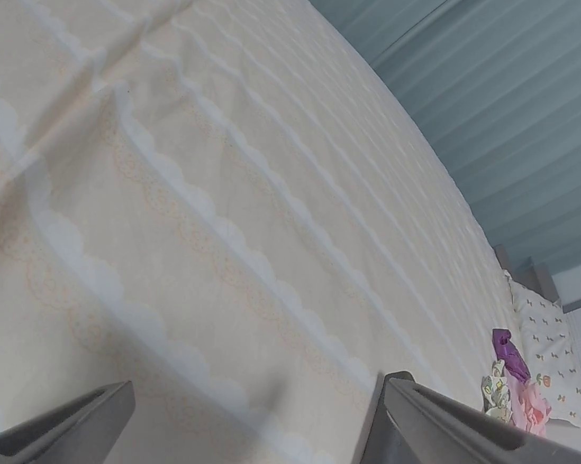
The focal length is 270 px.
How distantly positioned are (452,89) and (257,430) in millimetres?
1542

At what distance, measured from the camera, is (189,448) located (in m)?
0.098

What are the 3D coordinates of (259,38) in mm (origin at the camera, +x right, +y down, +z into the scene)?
(-40, -291, 365)

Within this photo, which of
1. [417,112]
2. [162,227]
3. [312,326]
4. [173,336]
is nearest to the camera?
[173,336]

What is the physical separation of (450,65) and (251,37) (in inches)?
48.37

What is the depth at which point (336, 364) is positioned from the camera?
0.184 meters

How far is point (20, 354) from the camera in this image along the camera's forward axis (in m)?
0.069

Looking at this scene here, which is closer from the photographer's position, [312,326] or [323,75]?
[312,326]

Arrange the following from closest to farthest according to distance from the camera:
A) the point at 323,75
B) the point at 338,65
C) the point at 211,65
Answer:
the point at 211,65 < the point at 323,75 < the point at 338,65

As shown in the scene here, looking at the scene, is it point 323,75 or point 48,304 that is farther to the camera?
point 323,75

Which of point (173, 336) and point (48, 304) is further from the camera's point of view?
point (173, 336)

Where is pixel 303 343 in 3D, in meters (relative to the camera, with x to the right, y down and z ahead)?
(0.010, 0.074, 0.173)

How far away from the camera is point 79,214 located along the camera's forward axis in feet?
0.360

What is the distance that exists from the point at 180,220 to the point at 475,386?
0.517m

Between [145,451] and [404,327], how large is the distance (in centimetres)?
26.5

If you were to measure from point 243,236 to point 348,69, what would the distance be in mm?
686

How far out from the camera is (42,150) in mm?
96

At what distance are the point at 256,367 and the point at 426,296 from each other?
0.290 metres

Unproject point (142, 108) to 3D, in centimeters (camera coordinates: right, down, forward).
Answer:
(-9.7, -8.5, 16.1)

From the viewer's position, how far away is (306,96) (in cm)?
36.1

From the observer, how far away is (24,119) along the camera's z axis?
9.5 centimetres

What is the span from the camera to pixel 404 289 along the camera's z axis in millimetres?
310

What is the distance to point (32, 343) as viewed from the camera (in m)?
0.074
